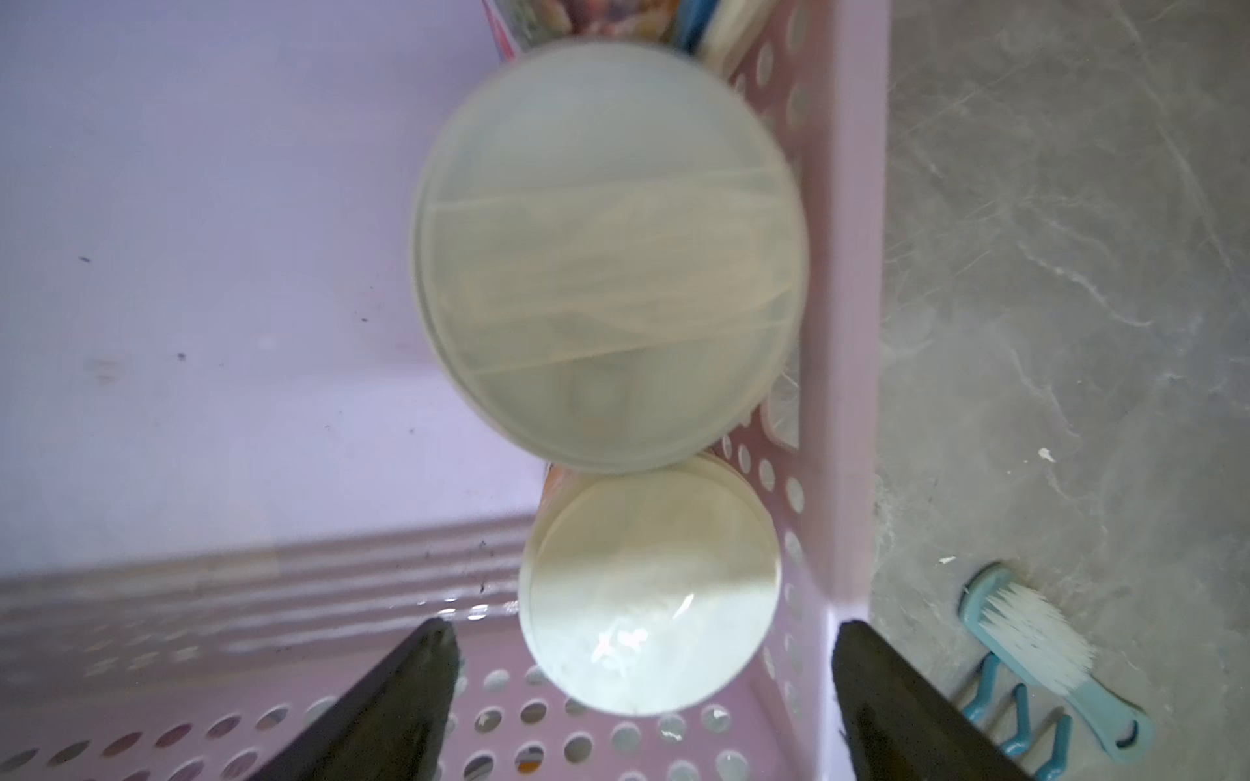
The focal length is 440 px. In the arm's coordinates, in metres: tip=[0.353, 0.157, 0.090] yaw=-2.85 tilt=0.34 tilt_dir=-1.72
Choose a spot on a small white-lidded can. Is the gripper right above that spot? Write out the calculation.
Small white-lidded can: pixel (649, 595)
Where the gripper would land: (634, 607)
Offset right in the image ~ 0.004 m
Offset up in the image ~ 0.003 m
Image right, in the arm's axes = (cos(yaw), sin(yaw)) = (cos(-2.85), sin(-2.85)) = (-0.958, -0.287)
Image up, in the arm's axes = (-sin(yaw), cos(yaw)) = (0.287, -0.958)
Move = offset right * image right + offset up * image up = 0.004 * (-0.958, -0.287) + 0.003 * (0.287, -0.958) = (-0.003, -0.004) m
New position = tip + move = (0.353, 0.157) + (-0.003, -0.004) = (0.350, 0.153) m
Distance to move = sqrt((-0.003)**2 + (-0.004)**2) = 0.005 m
Lined up (within 0.02 m)? 0.005 < 0.02, so yes
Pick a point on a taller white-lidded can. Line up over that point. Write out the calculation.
Taller white-lidded can: pixel (608, 271)
Where the gripper would land: (634, 607)
Offset right in the image ~ -0.006 m
Offset up in the image ~ 0.073 m
Image right, in the arm's axes = (cos(yaw), sin(yaw)) = (cos(-2.85), sin(-2.85)) = (-0.958, -0.287)
Image up, in the arm's axes = (-sin(yaw), cos(yaw)) = (0.287, -0.958)
Move = offset right * image right + offset up * image up = -0.006 * (-0.958, -0.287) + 0.073 * (0.287, -0.958) = (0.027, -0.068) m
New position = tip + move = (0.353, 0.157) + (0.027, -0.068) = (0.380, 0.089) m
Distance to move = sqrt(0.027**2 + (-0.068)**2) = 0.073 m
Lined up before moving (within 0.02 m)? 0.073 >= 0.02, so no
